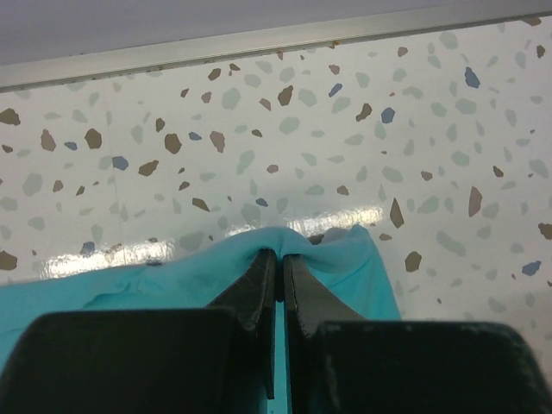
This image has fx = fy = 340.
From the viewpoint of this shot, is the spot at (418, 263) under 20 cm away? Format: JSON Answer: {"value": false}
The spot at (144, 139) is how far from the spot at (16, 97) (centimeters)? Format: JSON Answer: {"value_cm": 12.0}
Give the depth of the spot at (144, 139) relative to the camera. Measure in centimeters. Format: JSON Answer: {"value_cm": 30.1}
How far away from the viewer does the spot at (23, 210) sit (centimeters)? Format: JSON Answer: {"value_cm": 29.3}
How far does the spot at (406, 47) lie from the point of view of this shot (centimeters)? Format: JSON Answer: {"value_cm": 31.7}
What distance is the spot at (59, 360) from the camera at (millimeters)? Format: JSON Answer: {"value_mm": 31}
